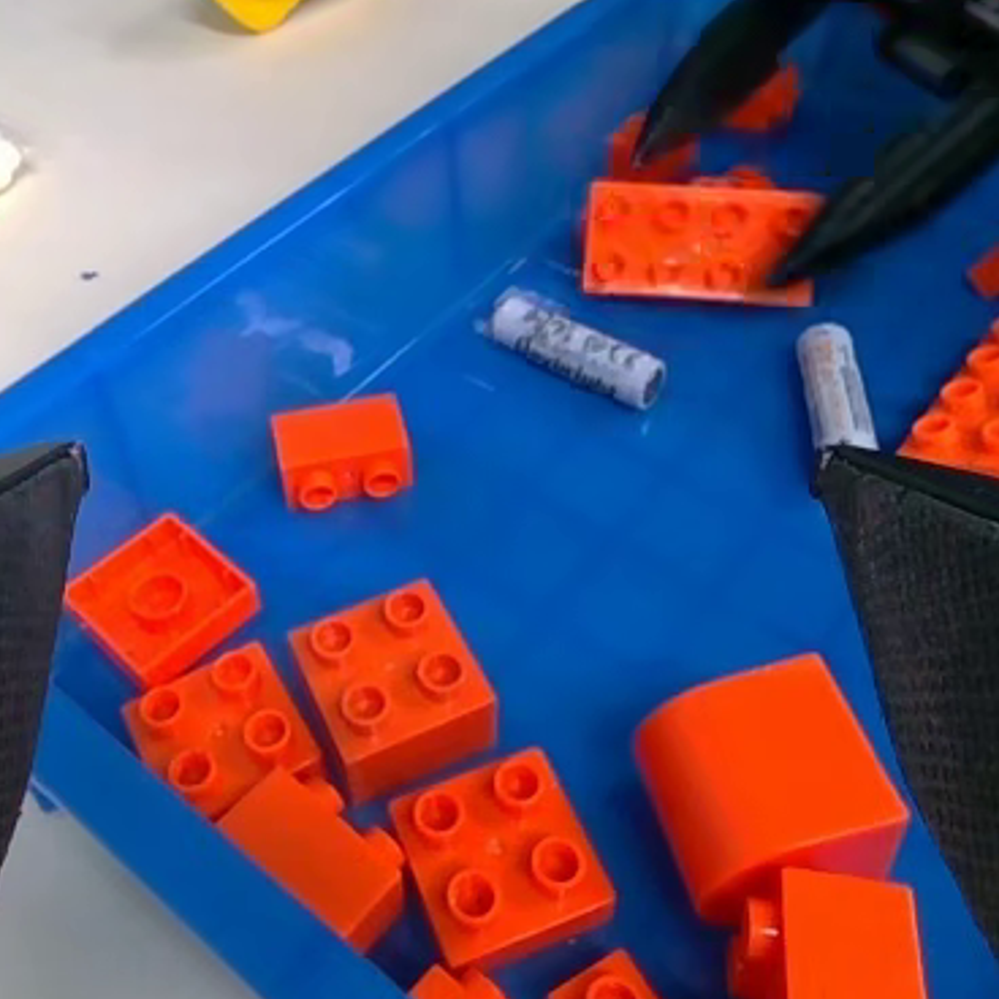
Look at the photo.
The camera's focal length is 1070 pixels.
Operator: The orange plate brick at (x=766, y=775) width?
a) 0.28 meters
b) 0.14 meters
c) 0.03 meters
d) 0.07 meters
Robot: c) 0.03 meters
